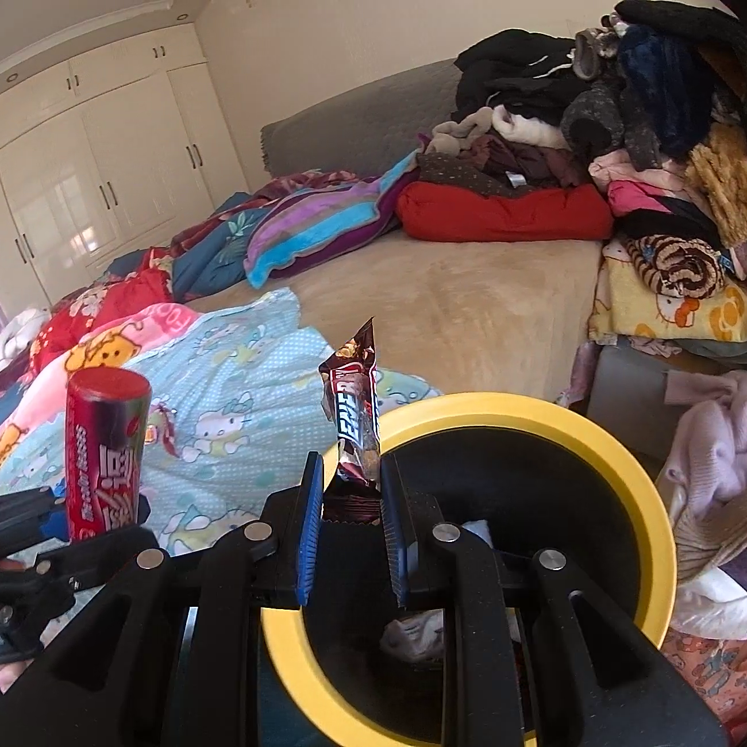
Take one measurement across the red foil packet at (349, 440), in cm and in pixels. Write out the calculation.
Physical span ≈ 6.8 cm
Opposite edges: (347, 342), (352, 520)
Span in pixels = √((352 - 347)² + (520 - 342)²) = 178 px
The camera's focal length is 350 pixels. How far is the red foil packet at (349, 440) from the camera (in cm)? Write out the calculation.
Depth = focal length × physical span / span in pixels = 350 × 6.8 / 178 = 13.4 cm
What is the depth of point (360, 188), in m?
0.882
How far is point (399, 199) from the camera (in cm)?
78.0
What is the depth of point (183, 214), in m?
2.493
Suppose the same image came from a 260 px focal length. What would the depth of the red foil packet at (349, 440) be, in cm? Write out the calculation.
Depth = focal length × physical span / span in pixels = 260 × 6.8 / 178 = 9.9 cm
